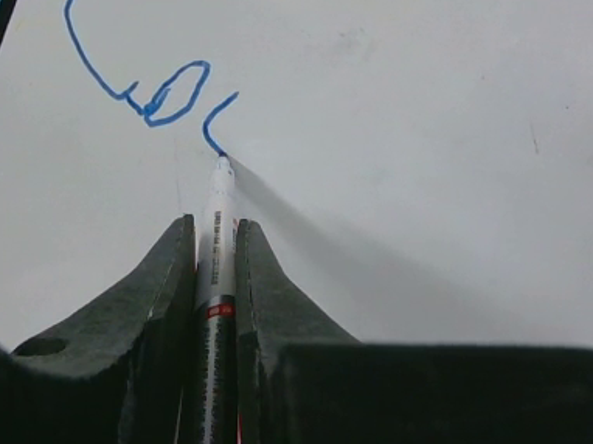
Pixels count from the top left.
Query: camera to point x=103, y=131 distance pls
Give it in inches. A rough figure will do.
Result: 8 in
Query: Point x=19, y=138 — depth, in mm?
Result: 219 mm
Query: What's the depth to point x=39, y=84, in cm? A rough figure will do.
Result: 21 cm
